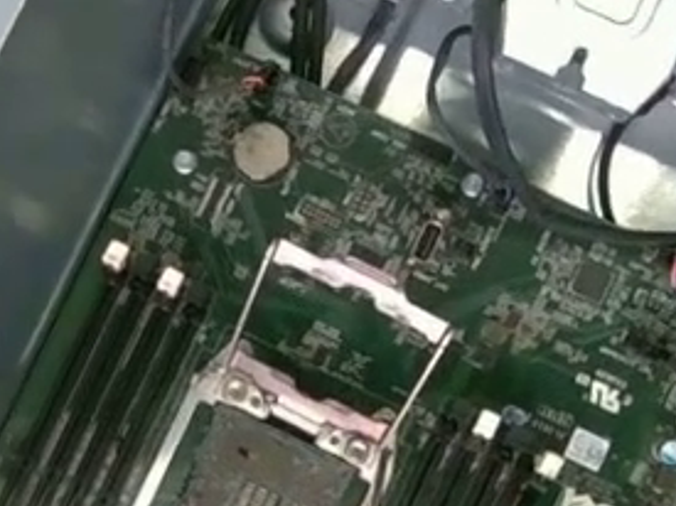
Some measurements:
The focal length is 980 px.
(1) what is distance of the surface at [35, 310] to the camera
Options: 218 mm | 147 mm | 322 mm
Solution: 322 mm
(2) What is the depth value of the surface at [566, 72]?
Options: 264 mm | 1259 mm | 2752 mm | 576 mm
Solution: 264 mm
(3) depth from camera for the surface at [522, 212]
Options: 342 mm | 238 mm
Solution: 342 mm
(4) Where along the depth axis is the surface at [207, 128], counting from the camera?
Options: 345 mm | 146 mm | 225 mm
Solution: 345 mm
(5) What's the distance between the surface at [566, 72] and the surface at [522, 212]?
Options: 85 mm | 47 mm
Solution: 85 mm
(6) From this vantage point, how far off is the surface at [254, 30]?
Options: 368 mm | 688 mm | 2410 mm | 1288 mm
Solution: 368 mm
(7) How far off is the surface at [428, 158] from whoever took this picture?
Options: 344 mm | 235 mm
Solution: 344 mm
